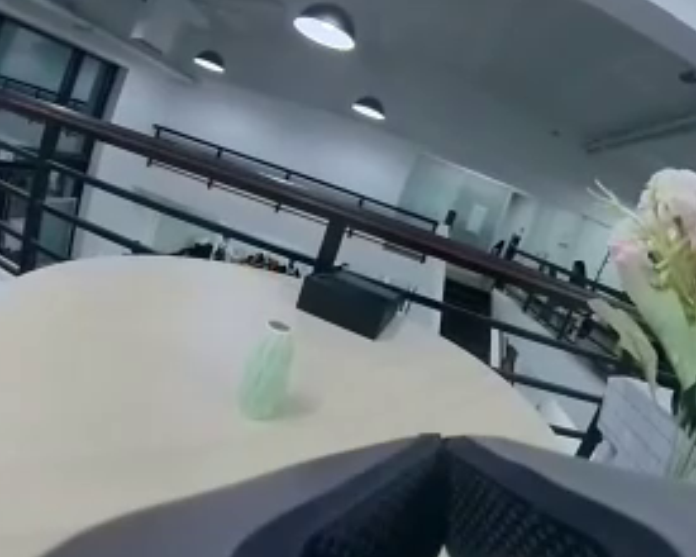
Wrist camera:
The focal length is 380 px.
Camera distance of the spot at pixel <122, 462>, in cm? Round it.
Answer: In camera coordinates, the spot at pixel <122, 462> has a depth of 36 cm.
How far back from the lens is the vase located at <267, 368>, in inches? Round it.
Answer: The depth of the vase located at <267, 368> is 19 in.
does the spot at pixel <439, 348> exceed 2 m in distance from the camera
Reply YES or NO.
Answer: NO
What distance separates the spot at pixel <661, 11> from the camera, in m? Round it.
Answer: The camera is separated from the spot at pixel <661, 11> by 0.95 m.
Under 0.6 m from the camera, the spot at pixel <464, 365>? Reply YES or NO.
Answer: NO
